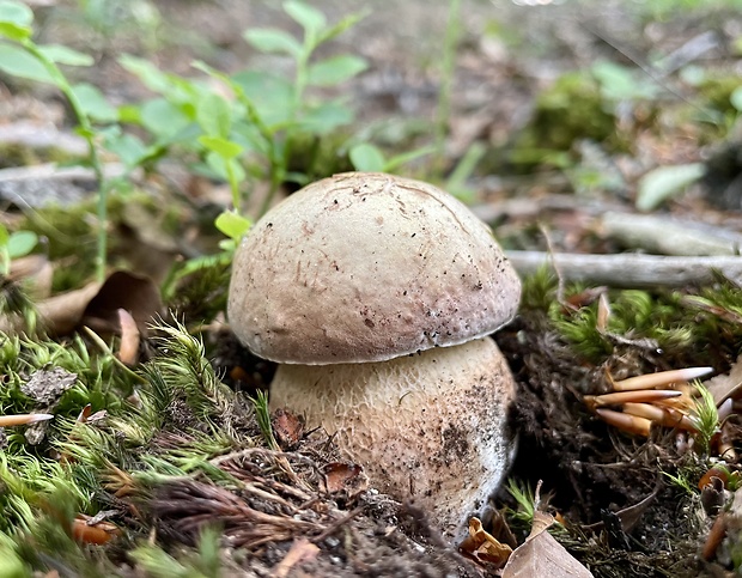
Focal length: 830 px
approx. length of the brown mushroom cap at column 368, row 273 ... 5.9 centimetres
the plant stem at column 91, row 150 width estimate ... 0.2 centimetres
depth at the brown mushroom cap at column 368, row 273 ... 17.0 centimetres
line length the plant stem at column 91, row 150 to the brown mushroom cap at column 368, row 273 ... 10.3 centimetres
